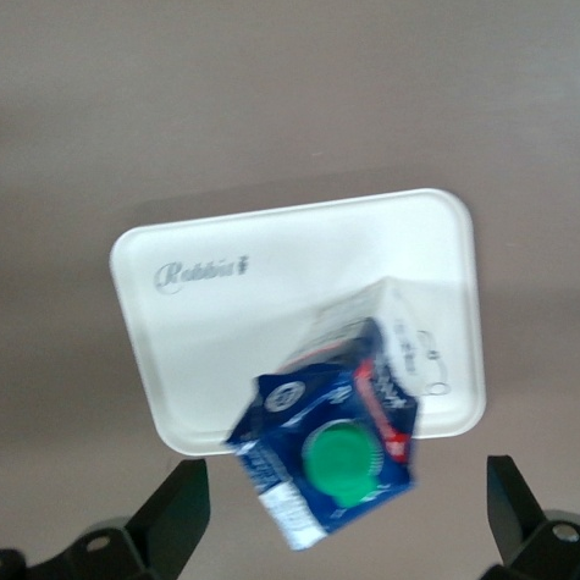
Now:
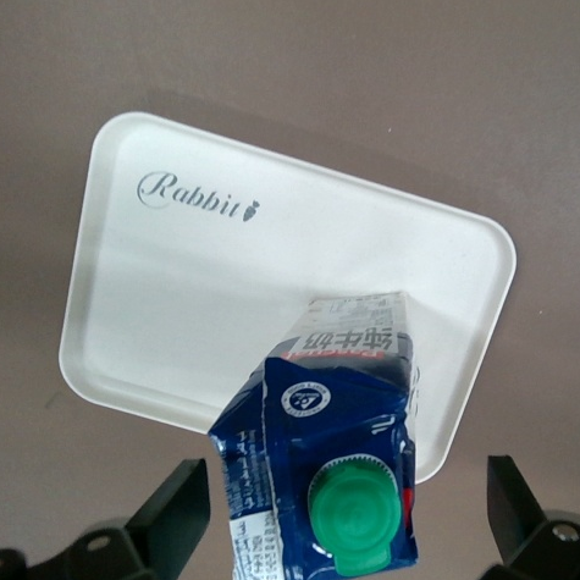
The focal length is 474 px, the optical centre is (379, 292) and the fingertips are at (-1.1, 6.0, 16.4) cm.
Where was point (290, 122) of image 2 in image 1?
[240, 185]
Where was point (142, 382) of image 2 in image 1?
[224, 427]
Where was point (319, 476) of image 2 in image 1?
[305, 446]
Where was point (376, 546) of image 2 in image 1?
[364, 481]
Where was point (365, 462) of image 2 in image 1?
[336, 425]
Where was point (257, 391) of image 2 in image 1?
[256, 402]
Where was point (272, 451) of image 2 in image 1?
[270, 439]
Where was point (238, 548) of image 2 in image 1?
[275, 513]
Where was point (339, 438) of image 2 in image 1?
[312, 415]
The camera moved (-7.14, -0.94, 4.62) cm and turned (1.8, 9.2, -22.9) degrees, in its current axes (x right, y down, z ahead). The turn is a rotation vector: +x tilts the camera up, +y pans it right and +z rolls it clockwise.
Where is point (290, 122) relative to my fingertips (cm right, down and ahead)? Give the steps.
Match in image 1: (240, 185)
Lens distortion: small
Without the rotation = (240, 185) rotated by (-1.8, -9.2, 22.9) degrees = (210, 132)
Disparity in x = 210 − 290 = -80 px
Pixels from centre = 210 − 379 = -169 px
Depth = (focal length × move right − pixels from centre × move ahead) ÷ disparity = (474 × (-7.14) − (-169) × 4.62) ÷ (-80) = (-3384.36 − (-780.78)) ÷ (-80) = -2603.58 ÷ (-80) = 32.5 cm
Right of the camera = (x − centre x) × depth ÷ focal length = (290 − 379) × 32.5 ÷ 474 = -6.1 cm
Down from the camera = (y − centre y) × depth ÷ focal length = (122 − 292) × 32.5 ÷ 474 = -11.7 cm
From the fingertips = (right, down, depth) − fingertips = (-6.1, -11.7, 32.5) − (-1.1, 6.0, 16.4) = (-5.0, -17.7, 16.1) cm
Would the fingertips close on that exact spot? no
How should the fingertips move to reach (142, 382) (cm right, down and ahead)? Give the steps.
Match in image 1: (224, 427)
Lens distortion: small
Without the rotation = (224, 427) rotated by (-1.8, -9.2, 22.9) degrees = (86, 361)
Disparity in x = 86 − 142 = -56 px
Pixels from centre = 86 − 379 = -293 px
Depth = (focal length × move right − pixels from centre × move ahead) ÷ disparity = (474 × (-7.14) − (-293) × 4.62) ÷ (-56) = (-3384.36 − (-1353.66)) ÷ (-56) = -2030.7 ÷ (-56) = 36.3 cm
Right of the camera ≈ -18.3 cm
Down from the camera ≈ 7.0 cm
From the fingertips = (right, down, depth) − fingertips = (-18.3, 7.0, 36.3) − (-1.1, 6.0, 16.4) = (-17.2, 1.0, 19.9) cm
Would the fingertips close on that exact spot? no
